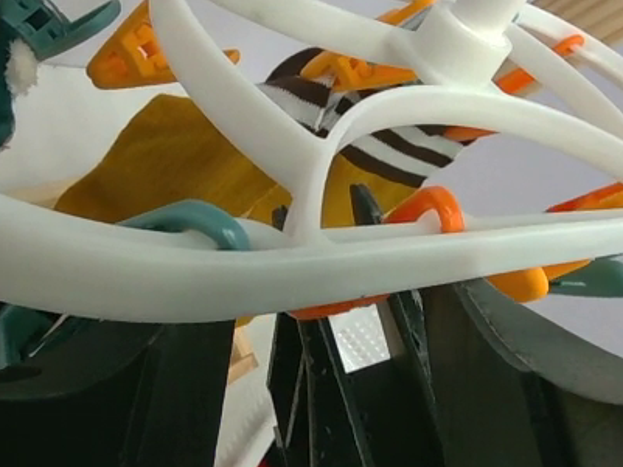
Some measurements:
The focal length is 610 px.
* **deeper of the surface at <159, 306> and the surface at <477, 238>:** the surface at <477, 238>
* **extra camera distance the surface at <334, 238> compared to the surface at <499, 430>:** 1.0 inches
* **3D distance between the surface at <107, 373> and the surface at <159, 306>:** 0.6 inches
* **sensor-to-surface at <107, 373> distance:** 3.0 inches
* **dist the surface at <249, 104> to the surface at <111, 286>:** 1.7 inches
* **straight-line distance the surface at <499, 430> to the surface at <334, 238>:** 1.6 inches
